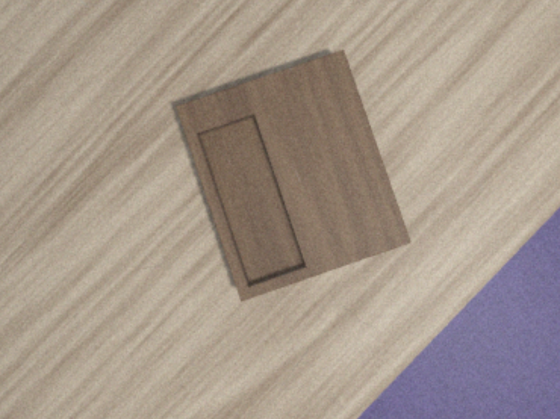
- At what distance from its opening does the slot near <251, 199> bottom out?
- About 0.8 cm
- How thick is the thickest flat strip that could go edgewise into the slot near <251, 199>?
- About 3.2 cm
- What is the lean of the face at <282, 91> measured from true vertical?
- About 90°
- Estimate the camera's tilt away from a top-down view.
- About 5°
